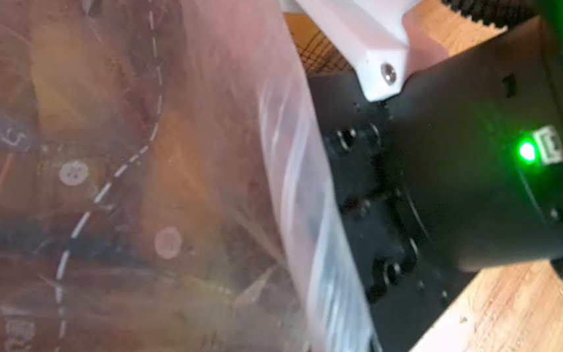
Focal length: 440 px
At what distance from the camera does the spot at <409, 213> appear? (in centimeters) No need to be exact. 13
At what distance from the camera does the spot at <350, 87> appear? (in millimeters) 126
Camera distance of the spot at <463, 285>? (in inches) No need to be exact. 5
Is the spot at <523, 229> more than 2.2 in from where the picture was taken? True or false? true
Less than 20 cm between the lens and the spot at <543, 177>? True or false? true
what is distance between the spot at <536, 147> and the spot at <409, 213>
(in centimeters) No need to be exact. 4
